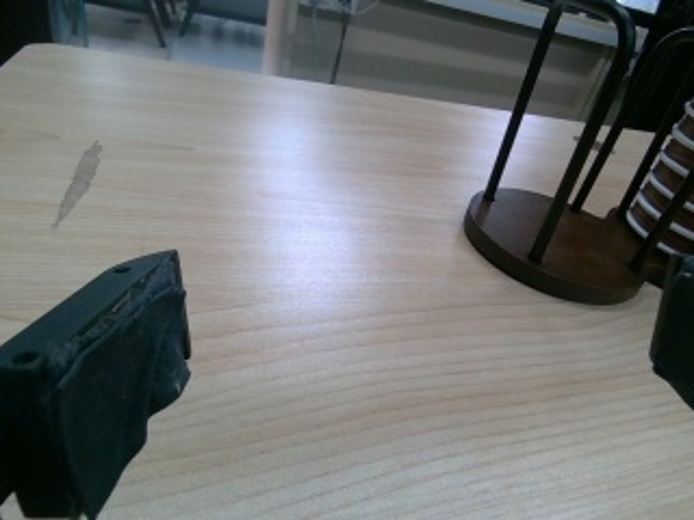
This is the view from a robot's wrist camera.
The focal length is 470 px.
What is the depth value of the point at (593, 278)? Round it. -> 0.24 m.
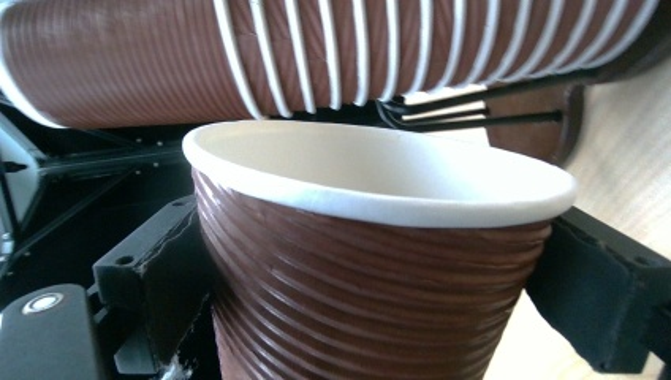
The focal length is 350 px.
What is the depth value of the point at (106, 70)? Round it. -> 0.15 m.
